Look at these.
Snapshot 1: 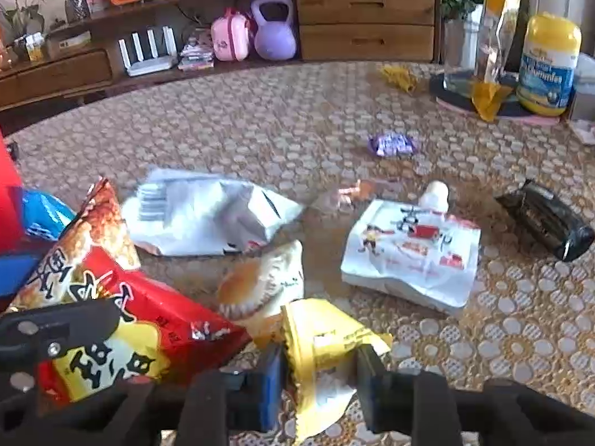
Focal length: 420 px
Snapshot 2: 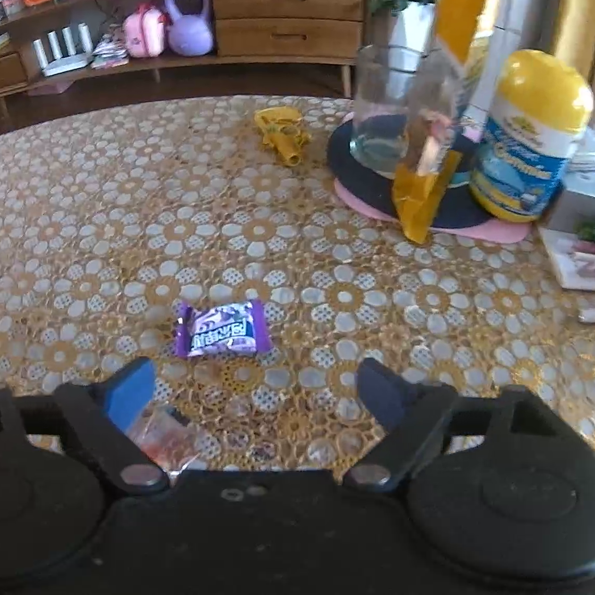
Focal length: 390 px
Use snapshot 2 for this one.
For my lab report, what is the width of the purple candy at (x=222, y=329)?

2.3 centimetres.

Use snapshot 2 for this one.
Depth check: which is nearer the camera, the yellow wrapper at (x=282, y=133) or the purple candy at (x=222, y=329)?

The purple candy.

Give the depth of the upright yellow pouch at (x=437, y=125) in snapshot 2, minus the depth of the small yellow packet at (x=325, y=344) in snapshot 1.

4.3 centimetres.

